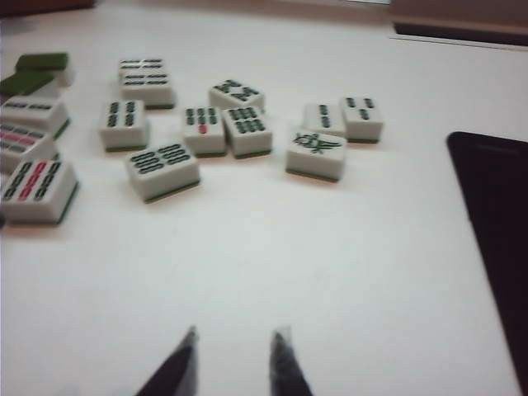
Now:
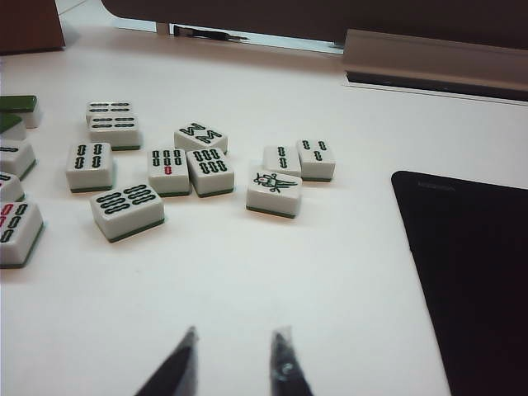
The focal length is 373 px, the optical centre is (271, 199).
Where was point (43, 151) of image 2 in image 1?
[76, 109]
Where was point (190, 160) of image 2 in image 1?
[225, 119]
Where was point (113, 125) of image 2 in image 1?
[146, 83]
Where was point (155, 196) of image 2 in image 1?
[190, 157]
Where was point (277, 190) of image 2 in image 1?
[319, 151]
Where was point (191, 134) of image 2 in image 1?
[226, 91]
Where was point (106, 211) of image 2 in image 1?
[139, 171]
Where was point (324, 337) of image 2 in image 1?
[372, 309]
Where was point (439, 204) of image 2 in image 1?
[501, 168]
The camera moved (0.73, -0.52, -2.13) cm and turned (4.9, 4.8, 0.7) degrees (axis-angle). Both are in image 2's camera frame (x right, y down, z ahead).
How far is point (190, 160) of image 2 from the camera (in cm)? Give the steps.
Same point in image 1: (225, 119)
Lens distortion: small
With the camera's turn undone = (225, 119) rotated by (-4.9, -4.8, -0.7) degrees = (193, 152)
Parallax in y = 152 - 160 = -8 px, too small to triangulate
Depth by eye ≈ 33.1 cm
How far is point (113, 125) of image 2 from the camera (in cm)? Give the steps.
Same point in image 1: (146, 83)
Lens distortion: small
With the camera's turn undone = (146, 83) rotated by (-4.9, -4.8, -0.7) degrees = (112, 116)
Parallax in y = 116 - 125 = -9 px, too small to triangulate
Depth by eye ≈ 36.4 cm
